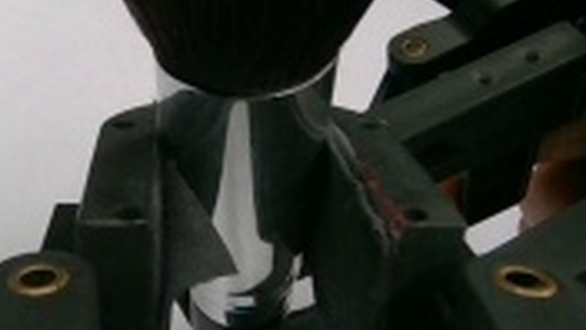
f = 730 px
In terms of distance to the camera, between the surface at <537, 171> and the surface at <371, 201> the larger belongs to the surface at <537, 171>.
The vector from the surface at <537, 171> to the surface at <121, 245> has a length of 12.9 centimeters.
When the surface at <61, 51> and the surface at <218, 101> are compared by camera distance, the farther is the surface at <61, 51>.
The z-distance from the camera to the surface at <531, 238> is 12.3 centimeters.
Taking depth into account, the surface at <531, 238> and the surface at <264, 18> are 7.1 centimeters apart.
Seen from the camera, the surface at <264, 18> lies at a depth of 7.1 centimeters.
The depth of the surface at <121, 245> is 7.4 centimeters.
